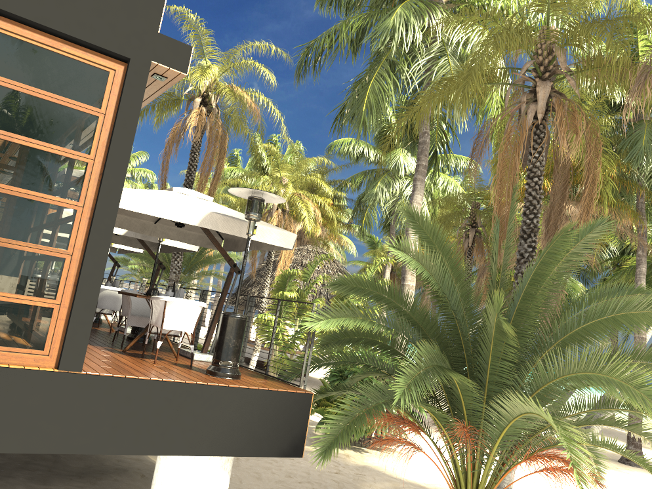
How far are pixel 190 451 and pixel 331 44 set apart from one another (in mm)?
13840

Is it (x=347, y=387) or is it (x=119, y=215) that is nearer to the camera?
(x=347, y=387)

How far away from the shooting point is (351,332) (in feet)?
28.8

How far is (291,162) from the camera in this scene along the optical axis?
42.6m

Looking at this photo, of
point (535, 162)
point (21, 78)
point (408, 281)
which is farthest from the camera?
point (408, 281)

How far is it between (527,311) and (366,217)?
2478cm

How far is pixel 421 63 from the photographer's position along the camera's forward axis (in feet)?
49.3

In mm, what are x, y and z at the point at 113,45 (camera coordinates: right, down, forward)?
(-1988, -1865, 5407)

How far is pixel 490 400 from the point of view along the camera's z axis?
278 inches

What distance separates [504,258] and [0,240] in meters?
5.66

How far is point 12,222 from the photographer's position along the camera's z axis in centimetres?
500

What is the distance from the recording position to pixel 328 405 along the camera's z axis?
1220cm

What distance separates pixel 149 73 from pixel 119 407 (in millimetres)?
3293

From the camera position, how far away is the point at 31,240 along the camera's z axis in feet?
16.7

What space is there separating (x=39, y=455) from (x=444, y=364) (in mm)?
6073

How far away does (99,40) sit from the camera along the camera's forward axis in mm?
5333

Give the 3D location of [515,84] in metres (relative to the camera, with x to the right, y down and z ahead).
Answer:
(3.41, -2.88, 10.40)

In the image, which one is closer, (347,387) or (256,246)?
(347,387)

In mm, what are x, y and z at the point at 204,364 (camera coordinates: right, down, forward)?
(-1573, 1555, 7554)

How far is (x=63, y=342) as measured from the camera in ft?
16.9

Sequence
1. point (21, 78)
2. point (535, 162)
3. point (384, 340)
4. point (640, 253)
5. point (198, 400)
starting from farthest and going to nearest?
point (640, 253)
point (535, 162)
point (384, 340)
point (198, 400)
point (21, 78)

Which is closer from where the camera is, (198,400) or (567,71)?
(198,400)

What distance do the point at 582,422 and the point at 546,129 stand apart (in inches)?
200
